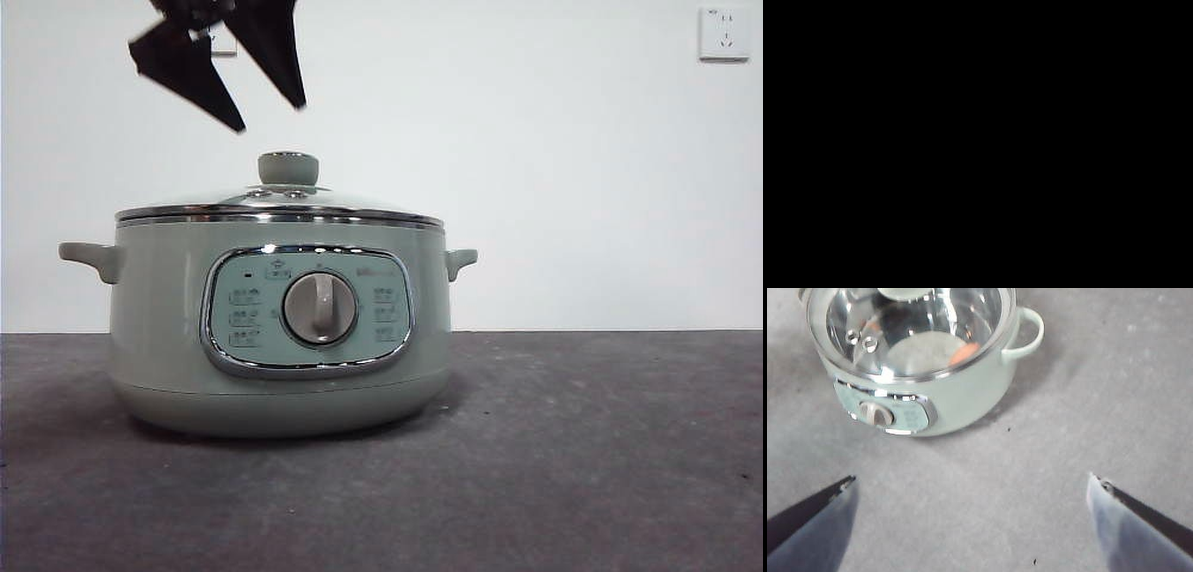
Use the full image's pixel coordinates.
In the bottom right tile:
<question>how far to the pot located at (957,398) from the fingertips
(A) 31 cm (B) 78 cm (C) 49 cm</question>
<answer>(A)</answer>
